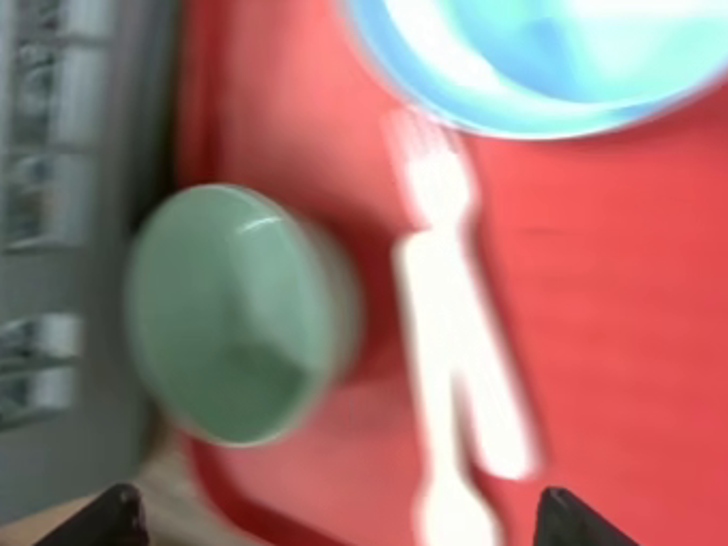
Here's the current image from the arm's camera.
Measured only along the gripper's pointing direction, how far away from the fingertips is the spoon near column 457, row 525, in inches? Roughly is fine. 6 in
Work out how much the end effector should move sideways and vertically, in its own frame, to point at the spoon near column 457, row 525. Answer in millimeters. Right: 50 mm / down: 153 mm
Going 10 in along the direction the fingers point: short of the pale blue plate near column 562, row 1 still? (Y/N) N
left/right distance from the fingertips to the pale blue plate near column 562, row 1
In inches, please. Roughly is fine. Right: 3 in
